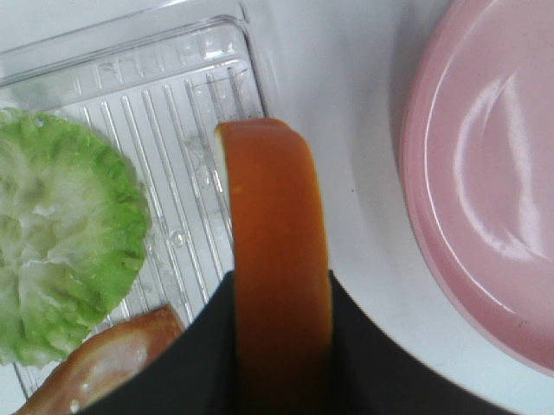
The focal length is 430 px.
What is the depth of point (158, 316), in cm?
22.6
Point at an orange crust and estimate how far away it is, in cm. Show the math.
Position in the image: (283, 311)
Edges: (235, 268), (326, 260)
Size in the image = sqrt((326 - 235)^2 + (268 - 260)^2) = 91 px
True size: about 1.8 cm
Depth = focal length * true size / size in the image = 430 * 1.8 / 91 = 8.5 cm
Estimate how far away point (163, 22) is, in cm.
20.8
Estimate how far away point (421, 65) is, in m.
0.182
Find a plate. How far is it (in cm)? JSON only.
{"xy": [478, 143], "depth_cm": 20.1}
